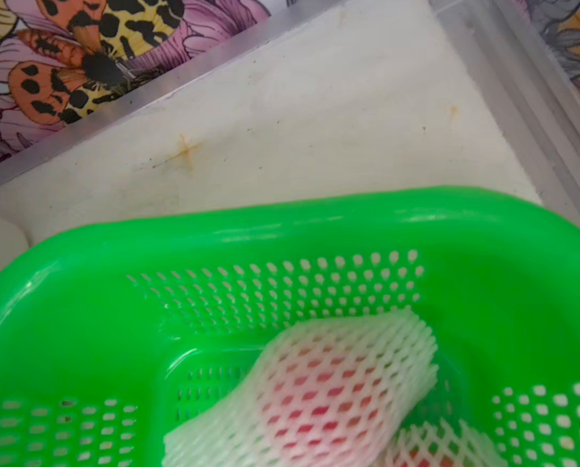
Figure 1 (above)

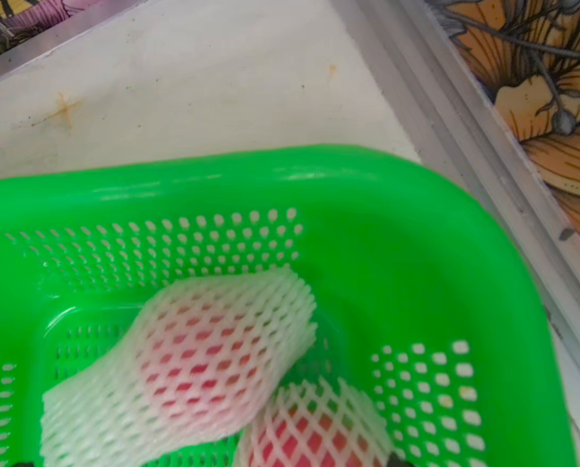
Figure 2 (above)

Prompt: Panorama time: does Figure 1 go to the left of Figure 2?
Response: yes

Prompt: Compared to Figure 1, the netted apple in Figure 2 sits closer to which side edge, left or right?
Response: left

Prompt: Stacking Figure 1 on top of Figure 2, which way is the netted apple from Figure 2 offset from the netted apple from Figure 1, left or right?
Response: left

